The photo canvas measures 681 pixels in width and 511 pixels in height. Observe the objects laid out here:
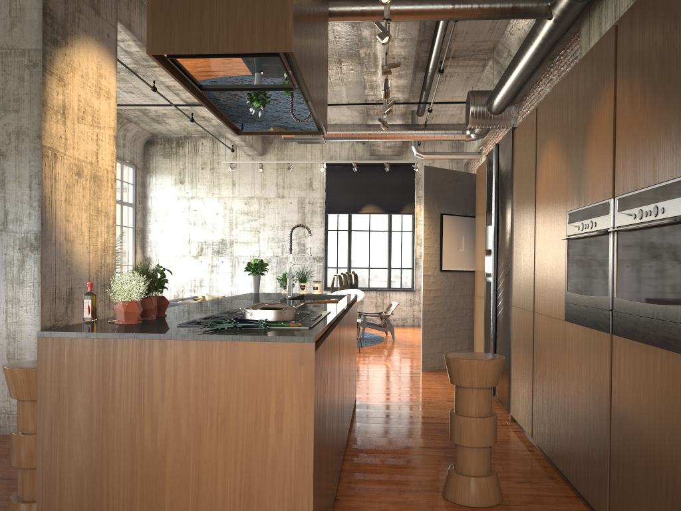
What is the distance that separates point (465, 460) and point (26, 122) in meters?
4.73

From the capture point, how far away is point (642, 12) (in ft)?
10.1

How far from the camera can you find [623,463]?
324 cm

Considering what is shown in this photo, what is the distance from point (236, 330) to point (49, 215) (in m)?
3.60

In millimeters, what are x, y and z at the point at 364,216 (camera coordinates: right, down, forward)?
(657, -1612, 16408)

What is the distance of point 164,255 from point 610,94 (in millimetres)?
14788

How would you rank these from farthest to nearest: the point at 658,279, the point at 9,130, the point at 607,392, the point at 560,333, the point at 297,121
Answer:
1. the point at 9,130
2. the point at 560,333
3. the point at 297,121
4. the point at 607,392
5. the point at 658,279

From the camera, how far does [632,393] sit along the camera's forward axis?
3.14m

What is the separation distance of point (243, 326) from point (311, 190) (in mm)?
13826

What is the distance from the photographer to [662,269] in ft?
9.29

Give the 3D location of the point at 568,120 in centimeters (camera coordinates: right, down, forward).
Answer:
(166, -112, 429)

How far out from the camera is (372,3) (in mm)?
6261

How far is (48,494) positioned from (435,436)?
365 cm

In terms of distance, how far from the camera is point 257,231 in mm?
16513

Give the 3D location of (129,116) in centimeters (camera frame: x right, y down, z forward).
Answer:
(-525, -392, 1465)

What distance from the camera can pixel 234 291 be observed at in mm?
16586

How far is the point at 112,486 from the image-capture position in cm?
261

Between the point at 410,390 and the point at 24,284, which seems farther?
the point at 410,390

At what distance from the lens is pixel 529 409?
5322 millimetres

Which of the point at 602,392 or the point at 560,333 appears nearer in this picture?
the point at 602,392

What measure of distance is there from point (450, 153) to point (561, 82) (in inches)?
353

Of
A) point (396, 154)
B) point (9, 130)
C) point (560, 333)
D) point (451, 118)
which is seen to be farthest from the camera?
point (396, 154)
